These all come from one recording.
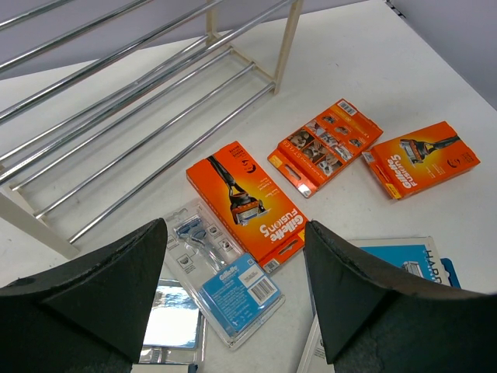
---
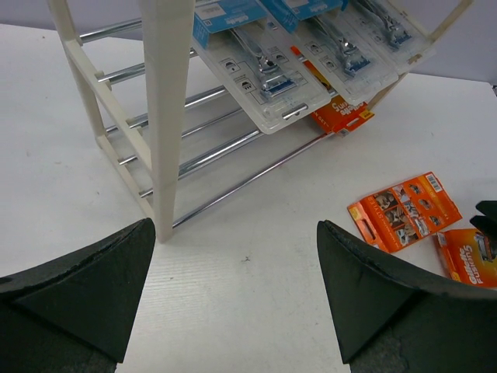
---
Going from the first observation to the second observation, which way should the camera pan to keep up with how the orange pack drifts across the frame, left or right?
Right.
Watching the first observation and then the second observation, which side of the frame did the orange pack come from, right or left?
Left.
